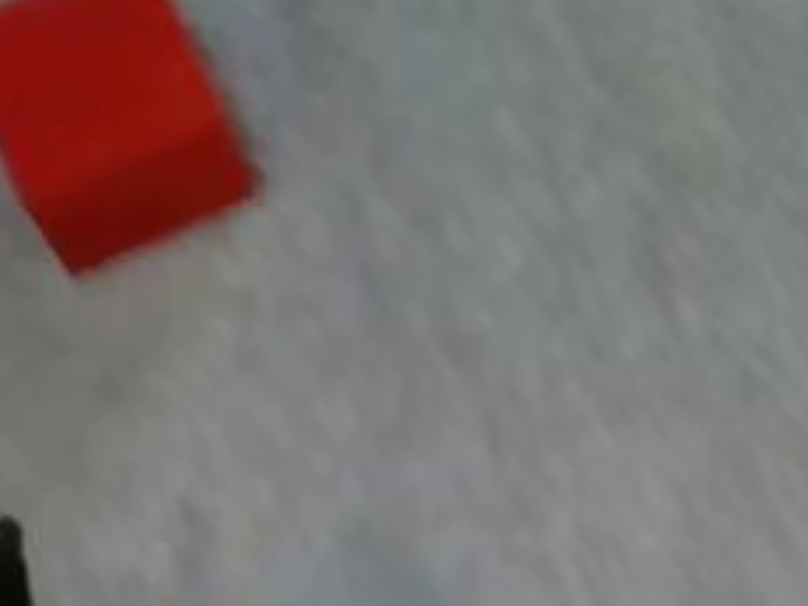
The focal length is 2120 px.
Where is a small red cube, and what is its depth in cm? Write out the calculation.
Location: (96, 92)
Edges: (2, 152), (200, 63)
Apparent size = sqrt((200 - 2)^2 + (152 - 63)^2) = 217 px
Physical size ≈ 3.8 cm
Depth = focal length * physical size / apparent size = 2120 * 3.8 / 217 = 37.1 cm
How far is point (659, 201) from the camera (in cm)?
41.0
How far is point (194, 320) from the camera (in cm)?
40.4
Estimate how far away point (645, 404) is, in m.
0.393
